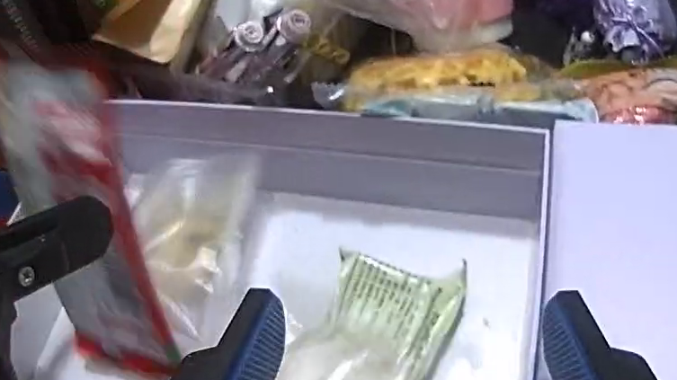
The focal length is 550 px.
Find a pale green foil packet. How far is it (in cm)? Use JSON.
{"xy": [399, 304], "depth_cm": 21.0}
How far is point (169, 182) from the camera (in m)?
0.25
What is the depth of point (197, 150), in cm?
24.5
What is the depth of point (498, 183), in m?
0.22
